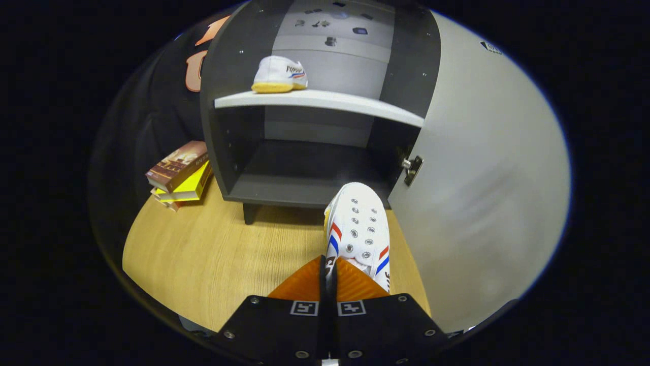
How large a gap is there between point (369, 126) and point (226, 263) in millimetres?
613

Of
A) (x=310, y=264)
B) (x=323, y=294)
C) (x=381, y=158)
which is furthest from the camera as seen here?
(x=381, y=158)

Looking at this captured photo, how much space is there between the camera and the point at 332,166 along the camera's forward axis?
0.438 meters

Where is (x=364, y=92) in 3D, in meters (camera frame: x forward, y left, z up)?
(0.417, -0.106, 0.339)

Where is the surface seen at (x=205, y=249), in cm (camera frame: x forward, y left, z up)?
(28.8, 29.4, -16.2)

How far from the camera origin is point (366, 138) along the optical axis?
1.817 ft

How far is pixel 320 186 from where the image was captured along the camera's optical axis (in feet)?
1.201

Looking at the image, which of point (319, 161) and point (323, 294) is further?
point (319, 161)

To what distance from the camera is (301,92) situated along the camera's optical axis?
0.260m

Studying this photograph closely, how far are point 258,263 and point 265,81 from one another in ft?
1.283

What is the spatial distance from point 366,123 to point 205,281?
26.90 inches

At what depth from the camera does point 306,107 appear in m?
0.460

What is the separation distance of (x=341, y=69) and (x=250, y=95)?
32.0cm

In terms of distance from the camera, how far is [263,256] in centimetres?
31.8

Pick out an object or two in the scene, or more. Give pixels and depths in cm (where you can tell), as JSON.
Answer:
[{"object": "white shoe", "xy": [358, 229]}, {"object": "shoe cabinet", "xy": [231, 102], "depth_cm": 18.4}, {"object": "tabletop", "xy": [203, 254], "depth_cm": 27.6}]

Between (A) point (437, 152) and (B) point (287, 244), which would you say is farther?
(B) point (287, 244)

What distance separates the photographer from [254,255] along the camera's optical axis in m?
0.314

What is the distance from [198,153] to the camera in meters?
0.415
